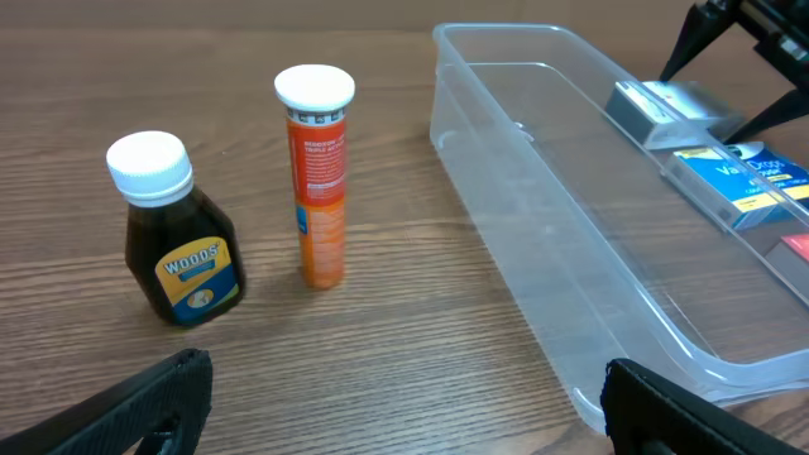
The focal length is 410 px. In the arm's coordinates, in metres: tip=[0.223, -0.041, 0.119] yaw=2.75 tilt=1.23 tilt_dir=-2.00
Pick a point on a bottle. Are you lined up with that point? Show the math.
Bottle: pixel (183, 259)
Spot straight below the gripper: below the image
Error right in the image ≈ -0.100 m
Error up in the image ≈ 0.085 m
Image right, in the arm's axes = (cos(yaw), sin(yaw)) = (cos(2.75), sin(2.75)) = (-0.924, 0.382)
Image up, in the arm's axes = (-sin(yaw), cos(yaw)) = (-0.382, -0.924)
Move = error right · image right + error up · image up = -0.100 · (-0.924, 0.382) + 0.085 · (-0.382, -0.924) = (0.060, -0.117) m
New position = tip + move = (0.223, -0.041) + (0.060, -0.117) = (0.283, -0.158) m
Length of the move = √(0.060² + (-0.117)²) = 0.131 m
Lined up (within 0.02 m)? 0.131 ≥ 0.02, so no
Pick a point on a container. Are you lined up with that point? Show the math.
Container: pixel (633, 254)
Spot straight below the gripper: below the image
Error right in the image ≈ 0.193 m
Error up in the image ≈ 0.166 m
Image right, in the arm's axes = (cos(yaw), sin(yaw)) = (cos(2.75), sin(2.75)) = (-0.924, 0.382)
Image up, in the arm's axes = (-sin(yaw), cos(yaw)) = (-0.382, -0.924)
Move = error right · image right + error up · image up = 0.193 · (-0.924, 0.382) + 0.166 · (-0.382, -0.924) = (-0.242, -0.080) m
New position = tip + move = (0.223, -0.041) + (-0.242, -0.080) = (-0.019, -0.121) m
Length of the move = √((-0.242)² + (-0.080)²) = 0.255 m
Lined up (within 0.02 m)? 0.255 ≥ 0.02, so no
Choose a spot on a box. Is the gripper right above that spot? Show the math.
Box: pixel (661, 133)
Spot straight below the gripper: below the image
Error right in the image ≈ 0.192 m
Error up in the image ≈ 0.216 m
Image right, in the arm's axes = (cos(yaw), sin(yaw)) = (cos(2.75), sin(2.75)) = (-0.924, 0.382)
Image up, in the arm's axes = (-sin(yaw), cos(yaw)) = (-0.382, -0.924)
Move = error right · image right + error up · image up = 0.192 · (-0.924, 0.382) + 0.216 · (-0.382, -0.924) = (-0.260, -0.126) m
New position = tip + move = (0.223, -0.041) + (-0.260, -0.126) = (-0.037, -0.167) m
Length of the move = √((-0.260)² + (-0.126)²) = 0.289 m
Lined up (within 0.02 m)? 0.289 ≥ 0.02, so no
